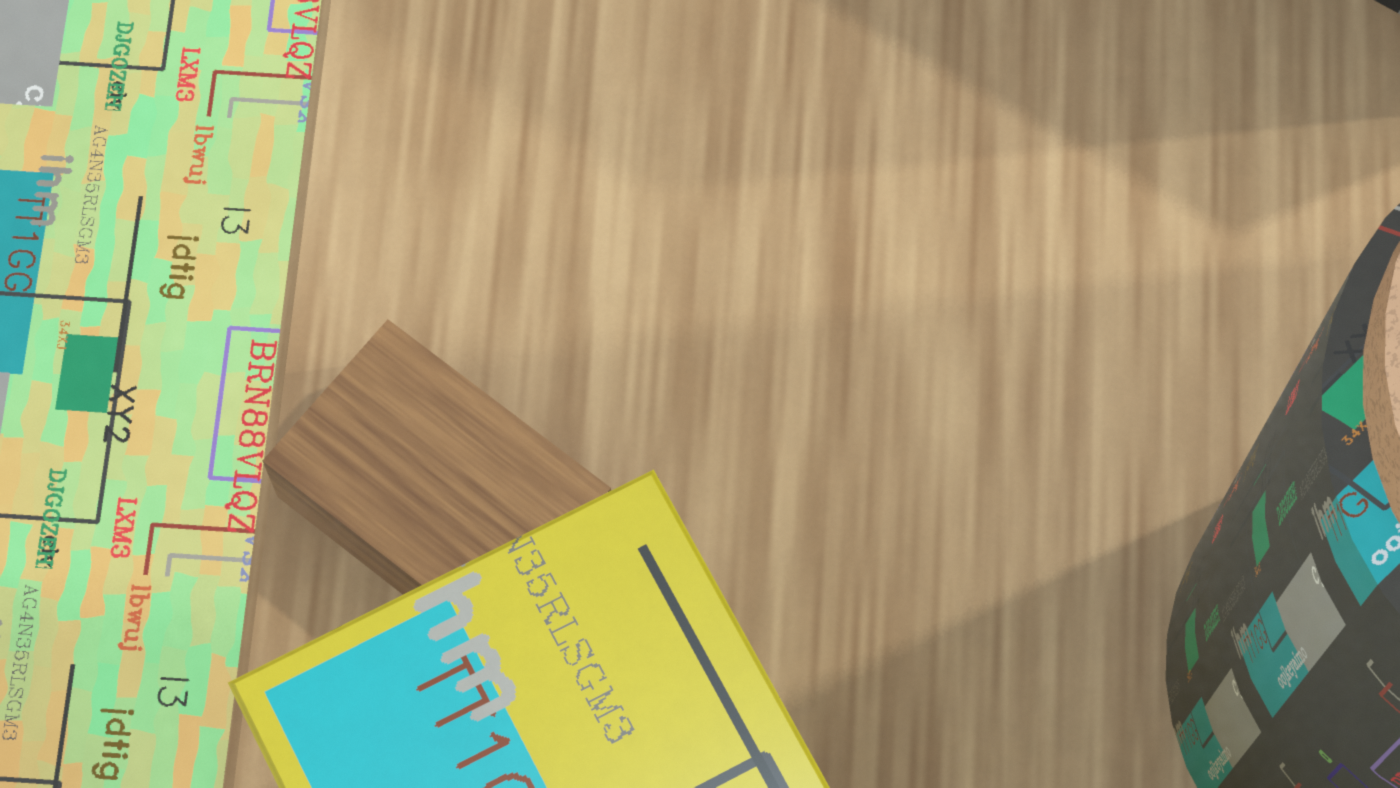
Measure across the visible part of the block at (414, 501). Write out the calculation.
Physical size: about 3.2 cm
Edge pixels: (365, 565), (495, 400)
Size in the image = sqrt((495 - 365)^2 + (565 - 400)^2) = 210 px
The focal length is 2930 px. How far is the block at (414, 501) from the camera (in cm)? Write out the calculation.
Depth = focal length * physical size / size in the image = 2930 * 3.2 / 210 = 44.6 cm
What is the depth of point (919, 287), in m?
0.469
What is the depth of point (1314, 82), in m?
0.482
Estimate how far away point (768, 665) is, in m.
0.448
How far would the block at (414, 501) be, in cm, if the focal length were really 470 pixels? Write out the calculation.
Depth = focal length * physical size / size in the image = 470 * 3.2 / 210 = 7.2 cm
